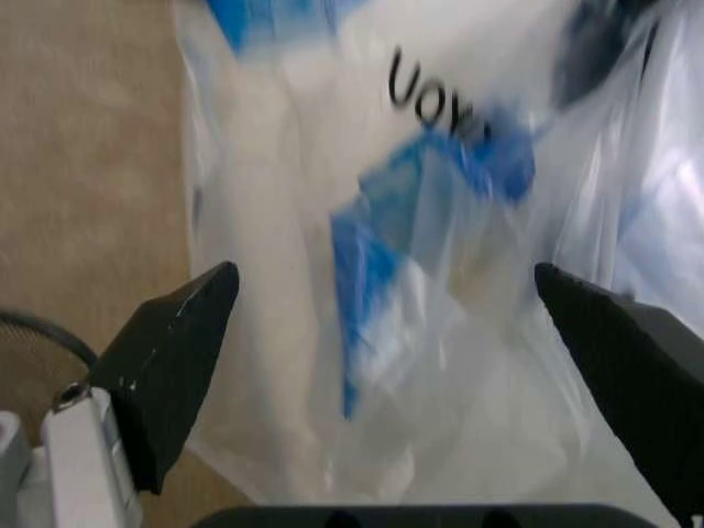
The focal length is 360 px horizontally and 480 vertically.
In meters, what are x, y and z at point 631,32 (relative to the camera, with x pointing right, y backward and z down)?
(0.140, -0.172, -0.086)

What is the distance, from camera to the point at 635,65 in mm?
172

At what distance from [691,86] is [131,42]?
1.355 m

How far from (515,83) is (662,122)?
85 mm

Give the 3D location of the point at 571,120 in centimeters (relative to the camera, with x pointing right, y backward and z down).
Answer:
(12.7, -19.9, -6.2)

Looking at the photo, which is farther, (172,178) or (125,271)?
(172,178)

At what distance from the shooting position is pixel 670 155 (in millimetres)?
160

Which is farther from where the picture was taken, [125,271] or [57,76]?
[57,76]

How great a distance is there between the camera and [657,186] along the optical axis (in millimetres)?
161

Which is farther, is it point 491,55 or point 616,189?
point 491,55

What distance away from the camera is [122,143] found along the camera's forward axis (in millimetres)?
835

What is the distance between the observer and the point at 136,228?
712 mm

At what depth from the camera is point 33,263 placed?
1.898 ft

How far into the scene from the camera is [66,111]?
31.91 inches

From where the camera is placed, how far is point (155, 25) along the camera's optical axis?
4.118 feet

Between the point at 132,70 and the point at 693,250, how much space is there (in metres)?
1.241

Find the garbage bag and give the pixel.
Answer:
[440,276]

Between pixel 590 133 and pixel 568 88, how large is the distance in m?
0.027
